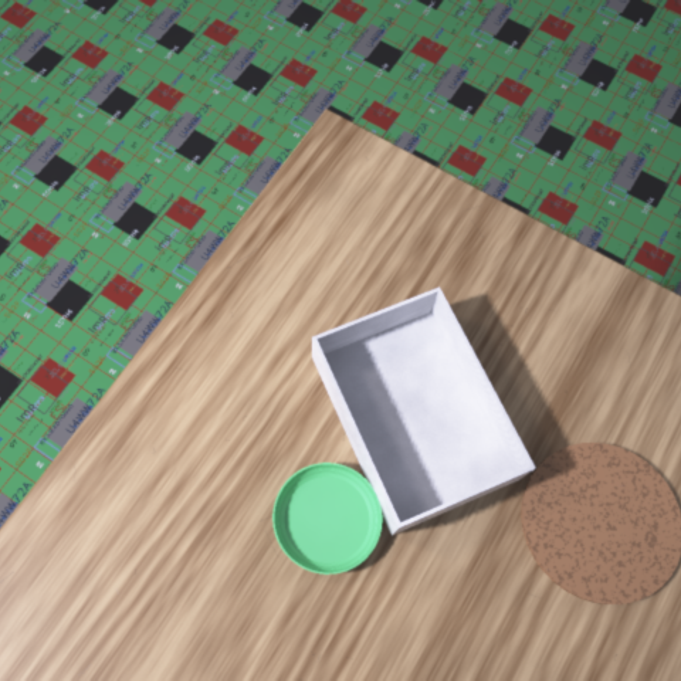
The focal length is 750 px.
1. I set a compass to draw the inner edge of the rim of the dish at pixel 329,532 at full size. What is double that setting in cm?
6.3
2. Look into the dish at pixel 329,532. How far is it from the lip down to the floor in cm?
0.9
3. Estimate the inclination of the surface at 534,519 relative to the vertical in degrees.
90
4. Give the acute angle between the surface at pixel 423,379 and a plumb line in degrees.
90
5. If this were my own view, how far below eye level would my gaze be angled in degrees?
69
